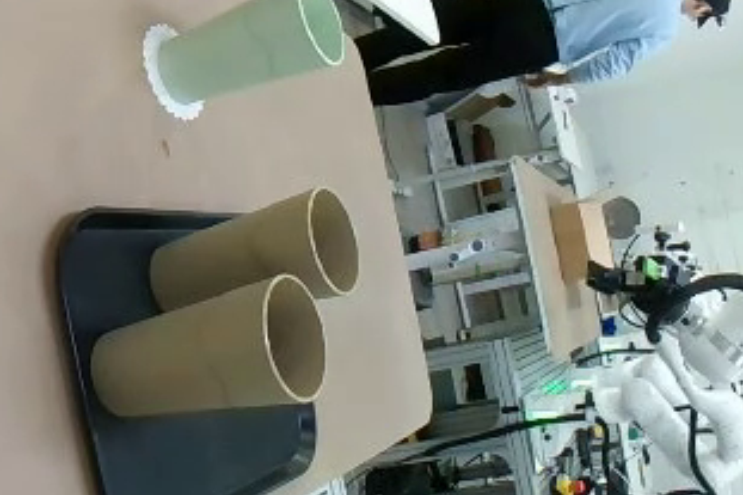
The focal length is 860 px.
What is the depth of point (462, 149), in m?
4.997
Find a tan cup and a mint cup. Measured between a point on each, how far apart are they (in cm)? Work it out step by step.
Tan cup: pixel (242, 347), depth ~ 54.8 cm
Mint cup: pixel (285, 34), depth ~ 69.4 cm
Difference across the image ~ 26.6 cm
Depth difference = 69.4 - 54.8 = 14.6 cm
Straight-line distance = sqrt(difference across the image**2 + depth difference**2) = sqrt(26.6**2 + 14.6**2) = 30.3 cm
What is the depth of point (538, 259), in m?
2.444
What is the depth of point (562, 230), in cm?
271.1
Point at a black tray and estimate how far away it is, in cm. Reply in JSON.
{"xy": [173, 472], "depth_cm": 68.1}
